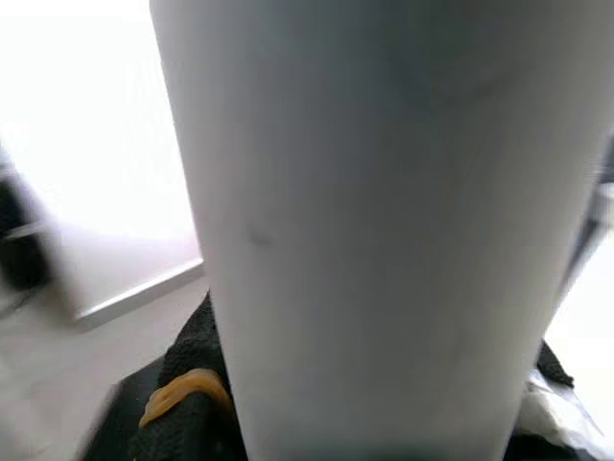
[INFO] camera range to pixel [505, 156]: 4 centimetres
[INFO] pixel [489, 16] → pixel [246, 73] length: 3 centimetres
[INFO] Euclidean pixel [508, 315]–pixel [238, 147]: 4 centimetres
